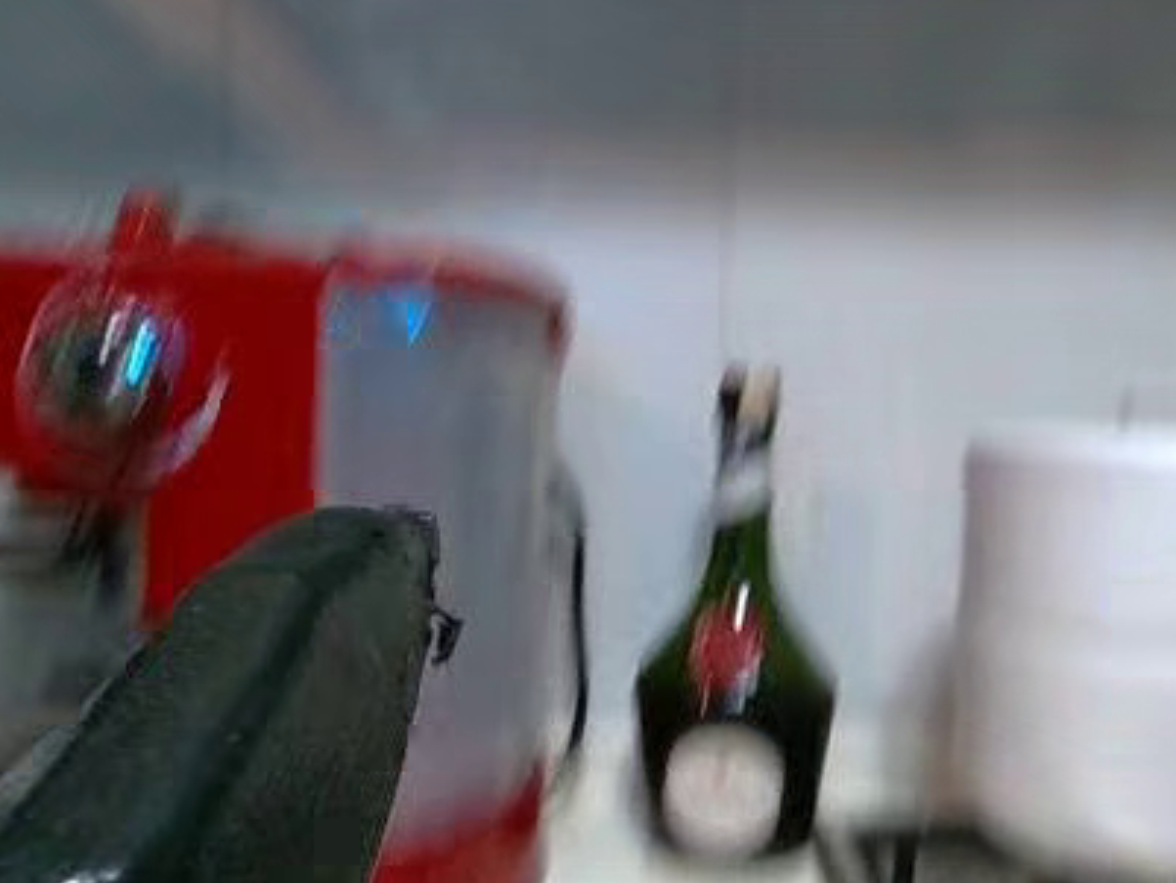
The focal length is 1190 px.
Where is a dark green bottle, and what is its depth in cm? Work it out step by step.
Location: (731, 690)
Edge pixels: (736, 368), (736, 860)
Size in the image = 860 − 368 = 492 px
True size ≈ 23.0 cm
Depth = focal length × true size / size in the image = 1190 × 23.0 / 492 = 55.6 cm
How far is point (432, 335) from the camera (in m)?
0.465
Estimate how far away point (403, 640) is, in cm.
9.1
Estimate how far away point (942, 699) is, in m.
0.653
